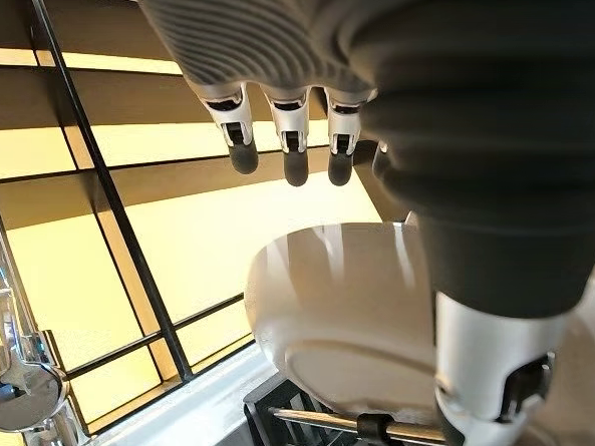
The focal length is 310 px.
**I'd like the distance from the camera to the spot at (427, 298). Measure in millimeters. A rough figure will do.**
111

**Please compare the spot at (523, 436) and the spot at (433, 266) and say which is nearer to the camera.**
spot at (433, 266)

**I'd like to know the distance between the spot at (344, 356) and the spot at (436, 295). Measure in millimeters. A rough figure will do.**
81

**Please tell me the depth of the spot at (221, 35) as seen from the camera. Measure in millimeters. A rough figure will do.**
72

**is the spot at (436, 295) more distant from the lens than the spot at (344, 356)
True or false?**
False

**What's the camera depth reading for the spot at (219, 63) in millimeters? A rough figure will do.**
83

